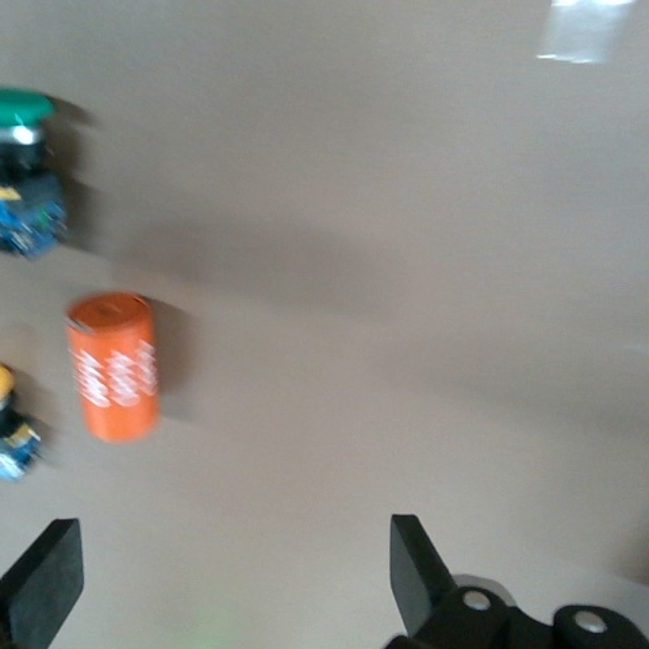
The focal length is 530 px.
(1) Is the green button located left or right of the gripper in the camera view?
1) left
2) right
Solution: 1
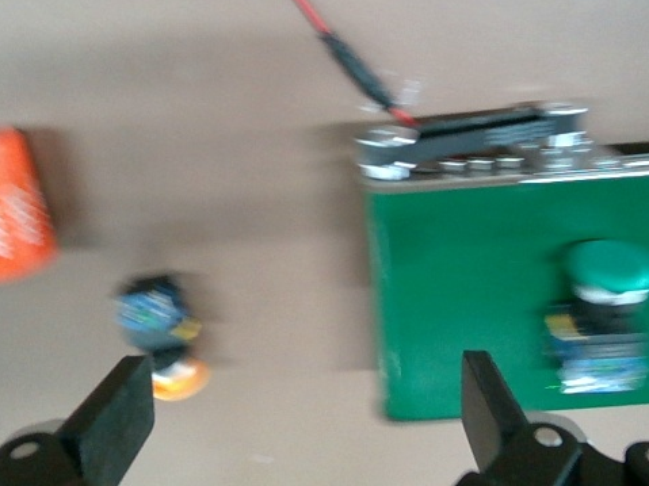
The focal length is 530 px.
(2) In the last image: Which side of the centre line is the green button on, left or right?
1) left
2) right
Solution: 2
